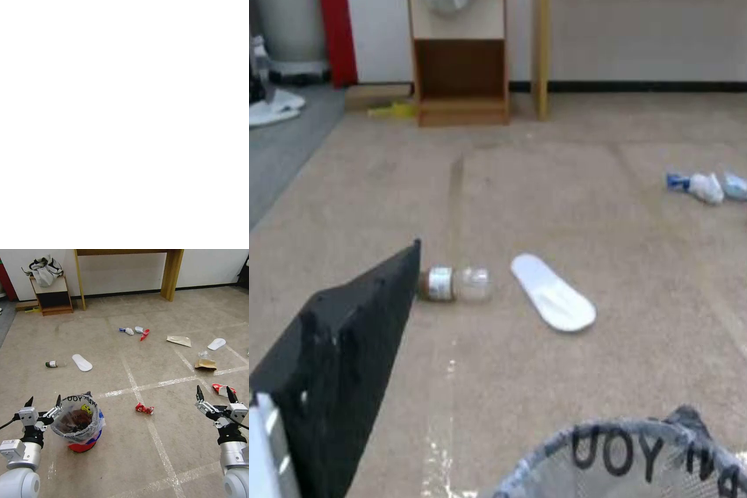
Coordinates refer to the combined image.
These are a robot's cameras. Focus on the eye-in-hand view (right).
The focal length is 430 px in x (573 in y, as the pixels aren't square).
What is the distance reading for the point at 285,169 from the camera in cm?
159.6

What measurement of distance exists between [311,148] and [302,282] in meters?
0.832

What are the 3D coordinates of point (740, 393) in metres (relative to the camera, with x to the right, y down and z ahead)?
(0.430, 0.193, 0.711)

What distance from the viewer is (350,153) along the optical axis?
1687 mm

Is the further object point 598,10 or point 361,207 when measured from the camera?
point 598,10

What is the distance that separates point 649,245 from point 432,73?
1.336 meters

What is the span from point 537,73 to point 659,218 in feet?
3.337

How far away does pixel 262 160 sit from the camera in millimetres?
1677

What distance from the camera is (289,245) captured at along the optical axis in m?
1.185

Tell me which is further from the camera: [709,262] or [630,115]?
[630,115]

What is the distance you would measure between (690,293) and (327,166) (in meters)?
1.250

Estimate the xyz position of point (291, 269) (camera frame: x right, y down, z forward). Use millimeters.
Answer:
(-479, 37, 1094)

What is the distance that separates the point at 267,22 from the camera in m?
2.442

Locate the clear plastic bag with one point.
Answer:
(626, 488)

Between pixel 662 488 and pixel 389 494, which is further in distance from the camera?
pixel 389 494

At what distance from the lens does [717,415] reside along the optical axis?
67.9 centimetres

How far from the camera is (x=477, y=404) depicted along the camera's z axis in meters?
0.737

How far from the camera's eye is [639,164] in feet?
5.059
